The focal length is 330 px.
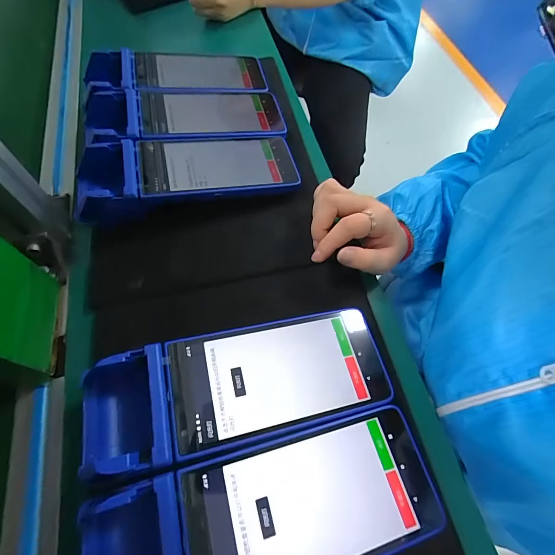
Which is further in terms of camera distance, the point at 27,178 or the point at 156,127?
the point at 156,127

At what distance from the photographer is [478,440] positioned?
233 millimetres

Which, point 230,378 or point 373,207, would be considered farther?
point 373,207

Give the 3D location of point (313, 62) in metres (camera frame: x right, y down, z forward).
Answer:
(0.087, -0.519, 0.800)

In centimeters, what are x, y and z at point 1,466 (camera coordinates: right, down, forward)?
(-24.3, 16.6, 29.1)

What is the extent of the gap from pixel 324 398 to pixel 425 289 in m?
0.21

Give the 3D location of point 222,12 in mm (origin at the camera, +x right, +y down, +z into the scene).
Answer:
(-85, -411, 512)

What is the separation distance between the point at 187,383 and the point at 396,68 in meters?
0.91

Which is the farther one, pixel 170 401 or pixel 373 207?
pixel 373 207

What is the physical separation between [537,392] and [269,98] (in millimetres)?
397

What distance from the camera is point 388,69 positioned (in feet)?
2.68

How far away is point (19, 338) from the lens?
9.90 inches

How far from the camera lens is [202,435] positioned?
21.8 centimetres

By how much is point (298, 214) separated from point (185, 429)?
0.767 ft

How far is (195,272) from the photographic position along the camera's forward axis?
0.32m

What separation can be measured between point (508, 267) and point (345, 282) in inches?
5.23

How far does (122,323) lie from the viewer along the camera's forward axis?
0.985 ft

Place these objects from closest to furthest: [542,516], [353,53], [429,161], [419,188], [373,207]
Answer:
[542,516]
[373,207]
[419,188]
[353,53]
[429,161]

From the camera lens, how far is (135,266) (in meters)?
0.31

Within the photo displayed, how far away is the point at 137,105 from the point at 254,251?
215 mm

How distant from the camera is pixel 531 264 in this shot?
8.44 inches

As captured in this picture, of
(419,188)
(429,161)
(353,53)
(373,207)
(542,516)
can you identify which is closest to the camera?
(542,516)

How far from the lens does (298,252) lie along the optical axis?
32.2 cm
